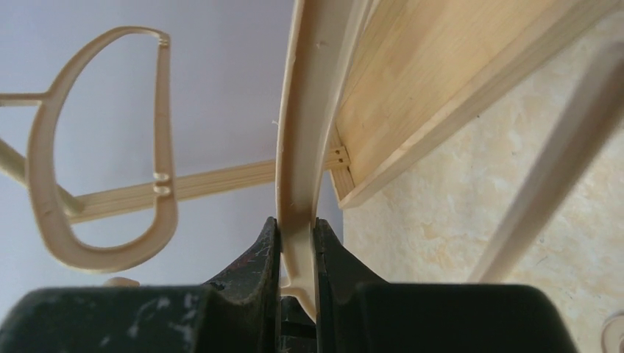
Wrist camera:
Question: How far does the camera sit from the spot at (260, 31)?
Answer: Approximately 70.2 cm.

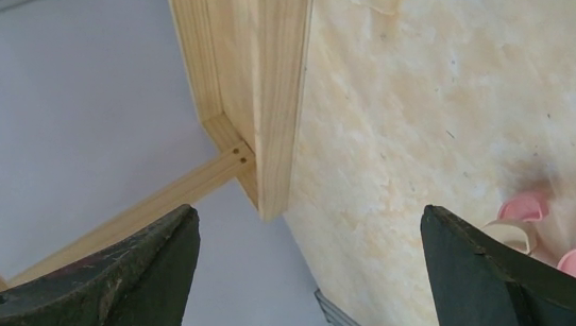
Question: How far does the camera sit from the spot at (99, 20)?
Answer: Approximately 80.5 cm.

